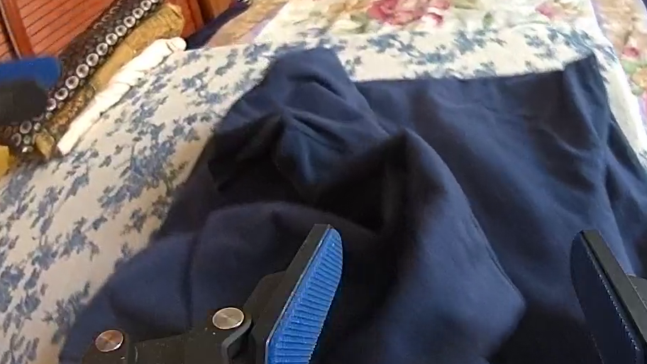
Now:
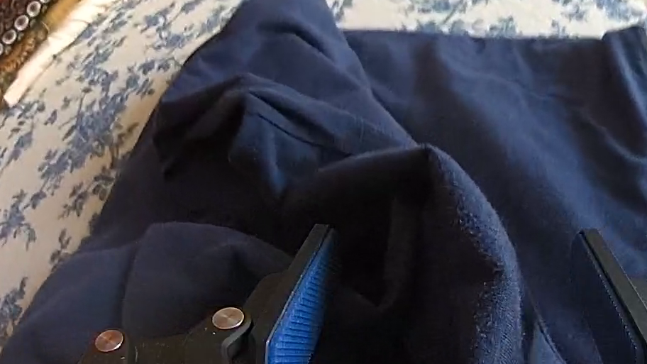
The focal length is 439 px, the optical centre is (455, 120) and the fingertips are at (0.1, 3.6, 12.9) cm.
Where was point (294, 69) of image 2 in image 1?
[319, 106]
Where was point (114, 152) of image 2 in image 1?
[168, 183]
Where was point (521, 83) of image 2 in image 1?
[493, 108]
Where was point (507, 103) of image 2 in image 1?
[480, 123]
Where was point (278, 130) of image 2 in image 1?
[313, 141]
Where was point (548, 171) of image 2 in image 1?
[507, 164]
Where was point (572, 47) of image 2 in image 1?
[537, 78]
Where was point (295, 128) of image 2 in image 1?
[320, 140]
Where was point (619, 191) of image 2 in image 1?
[564, 176]
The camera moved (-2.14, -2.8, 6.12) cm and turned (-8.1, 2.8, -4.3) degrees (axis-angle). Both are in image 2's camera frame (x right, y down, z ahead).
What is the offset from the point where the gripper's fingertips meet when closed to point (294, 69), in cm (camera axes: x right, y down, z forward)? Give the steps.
In image 1: (319, 106)
Lens distortion: small
Corrected for the turn = (319, 106) rotated by (8.1, -2.8, 4.3) degrees = (296, 31)
Disparity in y = 31 - 69 = -38 px
Pixels from centre = 31 - 120 = -89 px
Depth = (focal length * move down - pixels from centre * move ahead) / disparity = (439 * (-2.8) - (-89) * 6.12) / (-38) = (-1229.2 - (-544.68)) / (-38) = -684.52 / (-38) = 18.0 cm
Right of the camera: about -6.9 cm
Down from the camera: about -2.2 cm
Offset = (right, down, depth) - fingertips = (-6.9, -2.2, 18.0) - (0.1, 3.6, 12.9) = (-7.0, -5.8, 5.1) cm
Between the fingers? no
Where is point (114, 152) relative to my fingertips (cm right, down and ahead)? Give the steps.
In image 1: (168, 183)
Lens distortion: large, but it has little effect on this depth
Corrected for the turn = (168, 183) rotated by (8.1, -2.8, 4.3) degrees = (137, 99)
Disparity in y = 99 - 152 = -53 px
Pixels from centre = 99 - 120 = -21 px
Depth = (focal length * move down - pixels from centre * move ahead) / disparity = (439 * (-2.8) - (-21) * 6.12) / (-53) = (-1229.2 - (-128.52)) / (-53) = -1100.68 / (-53) = 20.8 cm
Right of the camera: about -20.9 cm
Down from the camera: about 2.0 cm
Offset = (right, down, depth) - fingertips = (-20.9, 2.0, 20.8) - (0.1, 3.6, 12.9) = (-21.0, -1.6, 7.9) cm
Between the fingers? no
